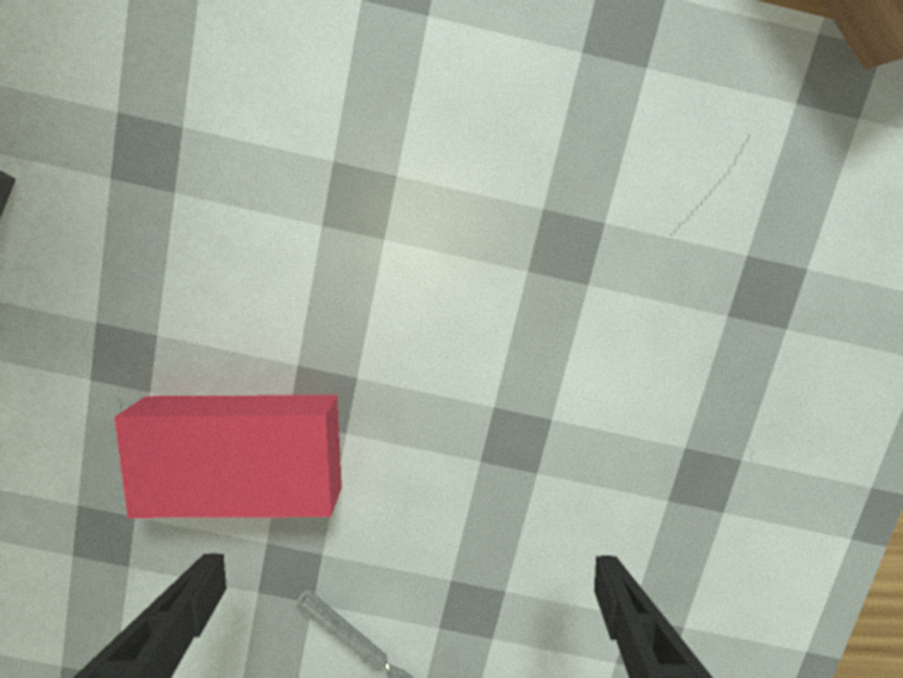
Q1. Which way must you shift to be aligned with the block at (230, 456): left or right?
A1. Left.

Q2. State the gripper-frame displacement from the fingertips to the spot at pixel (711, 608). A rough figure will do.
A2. 9 cm to the right, 4 cm down and 4 cm forward.

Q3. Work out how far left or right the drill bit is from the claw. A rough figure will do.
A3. 2 cm to the left.

